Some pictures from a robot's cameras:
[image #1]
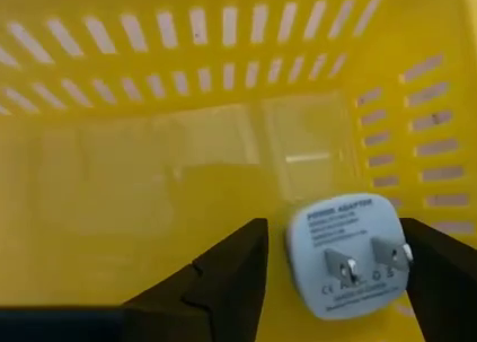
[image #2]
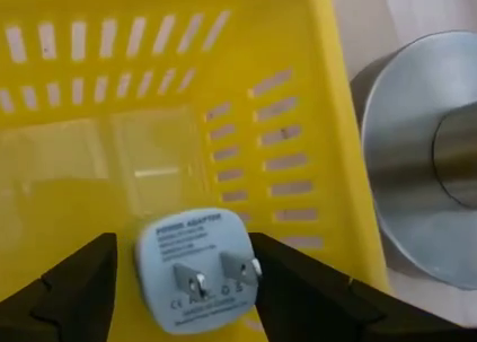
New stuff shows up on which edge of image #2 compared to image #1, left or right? right
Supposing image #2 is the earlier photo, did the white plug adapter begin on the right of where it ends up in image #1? no
